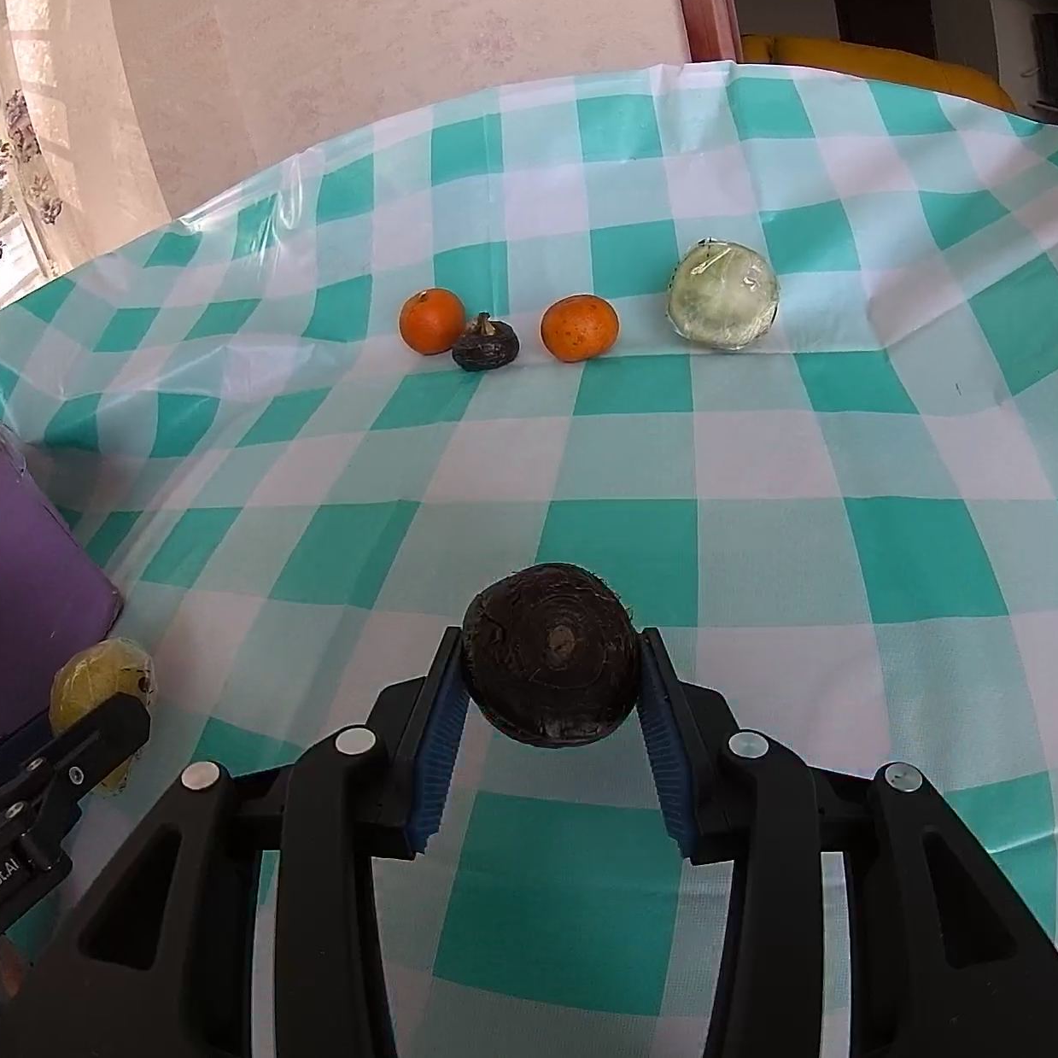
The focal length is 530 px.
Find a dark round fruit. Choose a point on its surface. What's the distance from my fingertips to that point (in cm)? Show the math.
Where the fingertips would meet: pixel (555, 659), depth ~ 12.9 cm
Dark round fruit: pixel (552, 670), depth ~ 10.7 cm
Ahead = object depth - fingertip depth = 10.7 - 12.9 = -2.2 cm
Right of the fingertips ~ -0.1 cm
Down from the fingertips ~ -0.4 cm
Total distance = sqrt(ahead**2 + right**2 + down**2) = sqrt((-2.2)**2 + (-0.1)**2 + (-0.4)**2) = 2.2 cm
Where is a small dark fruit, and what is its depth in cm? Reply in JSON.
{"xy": [486, 346], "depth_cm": 28.2}
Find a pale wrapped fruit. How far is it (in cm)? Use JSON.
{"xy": [723, 307], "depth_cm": 24.8}
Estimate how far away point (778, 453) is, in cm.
20.2
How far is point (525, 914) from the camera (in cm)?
10.3
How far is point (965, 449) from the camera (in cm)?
18.1
